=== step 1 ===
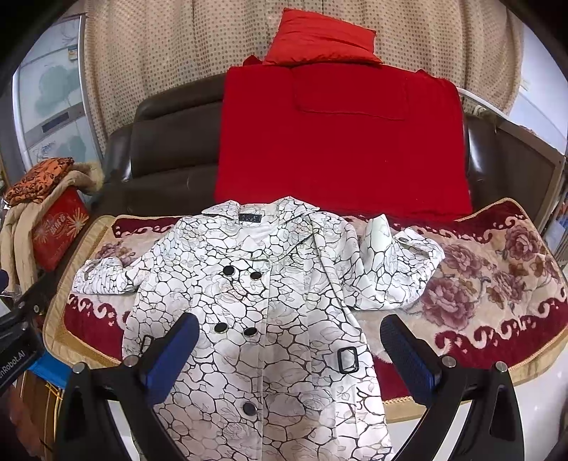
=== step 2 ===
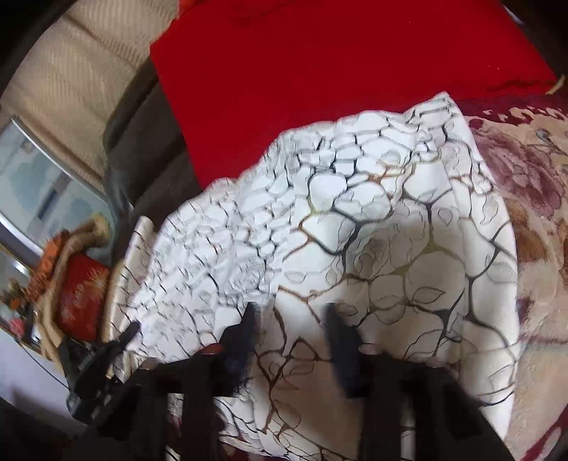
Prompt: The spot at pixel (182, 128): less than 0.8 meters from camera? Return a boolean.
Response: True

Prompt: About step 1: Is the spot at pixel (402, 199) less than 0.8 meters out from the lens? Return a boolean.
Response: True

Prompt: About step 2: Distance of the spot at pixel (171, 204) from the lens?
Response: Roughly 0.520 meters.

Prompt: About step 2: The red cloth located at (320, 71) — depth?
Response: Roughly 0.280 meters.

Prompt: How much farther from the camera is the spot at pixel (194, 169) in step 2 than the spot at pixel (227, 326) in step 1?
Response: 0.089 meters.

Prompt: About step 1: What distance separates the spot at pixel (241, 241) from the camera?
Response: Roughly 0.495 meters.

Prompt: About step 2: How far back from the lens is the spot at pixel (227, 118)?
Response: Roughly 0.366 meters.

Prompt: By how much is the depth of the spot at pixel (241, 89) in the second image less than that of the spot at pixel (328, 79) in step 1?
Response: 0.211 meters.

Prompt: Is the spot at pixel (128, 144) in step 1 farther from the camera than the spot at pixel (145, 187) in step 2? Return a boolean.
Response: True

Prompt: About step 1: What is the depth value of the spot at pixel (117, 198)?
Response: Roughly 0.695 meters.

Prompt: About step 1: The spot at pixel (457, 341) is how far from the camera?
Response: Roughly 0.280 meters.

